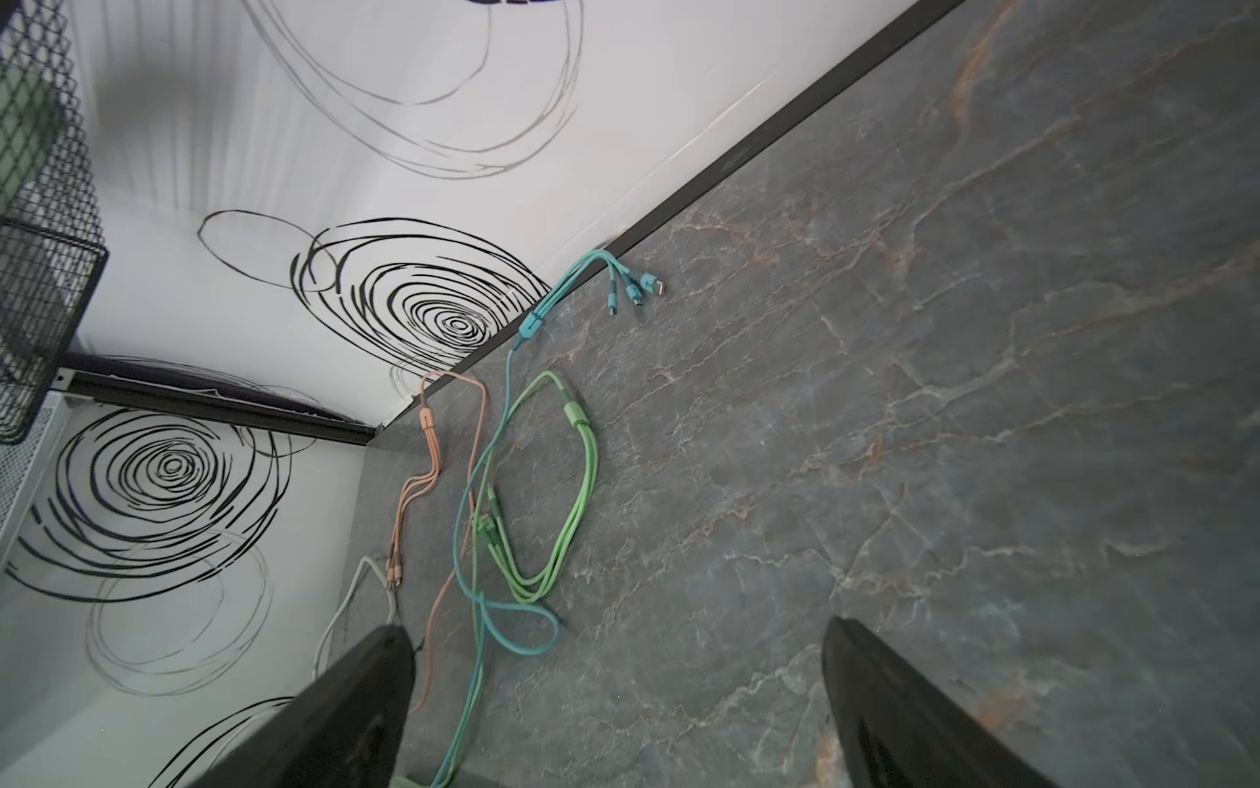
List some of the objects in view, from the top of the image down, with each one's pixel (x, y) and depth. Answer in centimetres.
1. orange charging cable: [413, 488], 57.1 cm
2. green charging cable: [490, 521], 40.4 cm

